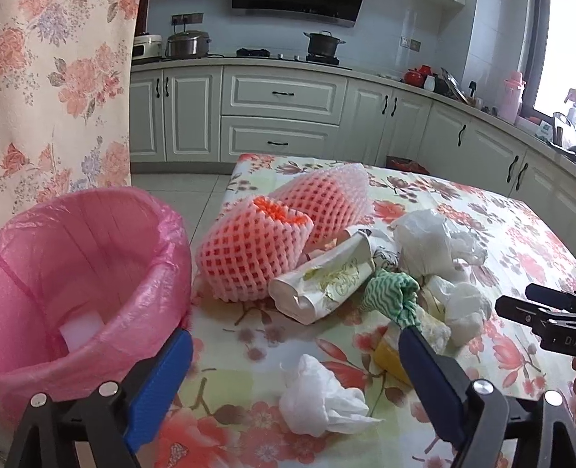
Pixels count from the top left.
What is the true 3D distance from the surface at [296, 295] to the surface at [259, 356]? Use millimeters. Just the number. 59
In three-dimensional space, how far apart are the surface at [496, 266] and the surface at [423, 62]? Use millimeters. Just the number. 2226
Distance from camera to the surface at [219, 26]: does it exceed 900 mm? yep
I'm trying to tell which is farther from the camera, the surface at [496, 266] or the surface at [387, 27]. surface at [387, 27]
I need to know: is the surface at [296, 295] nearer the camera than the surface at [423, 62] is? yep
From the camera, how far is the surface at [121, 134]? Use millimeters. Just the number. 537
Is the surface at [259, 356] nearer than 100 mm to the camera or not? nope
